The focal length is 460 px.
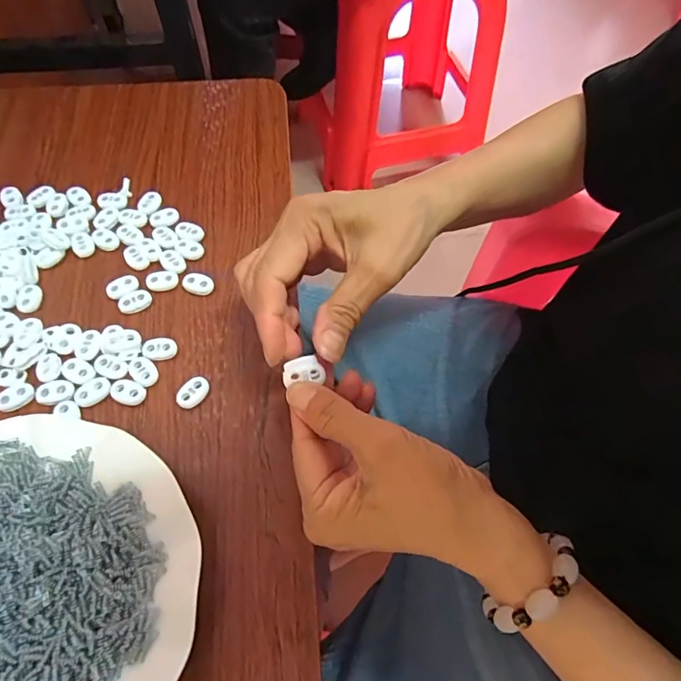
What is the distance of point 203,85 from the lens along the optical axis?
45.9cm

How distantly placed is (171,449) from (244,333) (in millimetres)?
91

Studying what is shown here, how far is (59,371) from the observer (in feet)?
0.990

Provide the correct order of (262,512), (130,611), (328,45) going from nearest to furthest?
(130,611) → (262,512) → (328,45)

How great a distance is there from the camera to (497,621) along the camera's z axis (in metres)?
0.205

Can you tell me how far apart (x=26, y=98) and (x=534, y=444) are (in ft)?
1.849

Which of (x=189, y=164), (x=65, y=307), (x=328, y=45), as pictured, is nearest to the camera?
(x=65, y=307)

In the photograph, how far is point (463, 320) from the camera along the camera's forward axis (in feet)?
1.577

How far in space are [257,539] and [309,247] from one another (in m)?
0.164

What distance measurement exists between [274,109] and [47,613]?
426 millimetres

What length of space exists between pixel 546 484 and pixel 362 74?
82.1cm

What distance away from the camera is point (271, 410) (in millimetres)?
294

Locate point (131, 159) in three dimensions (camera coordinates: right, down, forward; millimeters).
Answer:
(-182, -157, 412)

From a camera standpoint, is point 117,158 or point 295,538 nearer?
point 295,538

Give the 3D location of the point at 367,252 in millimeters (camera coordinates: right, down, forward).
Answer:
(14, -46, 249)

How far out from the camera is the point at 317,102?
1.122 meters

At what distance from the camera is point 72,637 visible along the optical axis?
8.62 inches

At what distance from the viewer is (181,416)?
0.967 ft

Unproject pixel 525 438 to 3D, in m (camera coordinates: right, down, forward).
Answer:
(0.164, 0.087, 0.406)

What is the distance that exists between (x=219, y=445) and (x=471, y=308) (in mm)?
313

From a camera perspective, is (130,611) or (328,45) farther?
(328,45)

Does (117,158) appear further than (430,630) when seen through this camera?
Yes

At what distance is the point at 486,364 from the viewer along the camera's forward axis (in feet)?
1.449
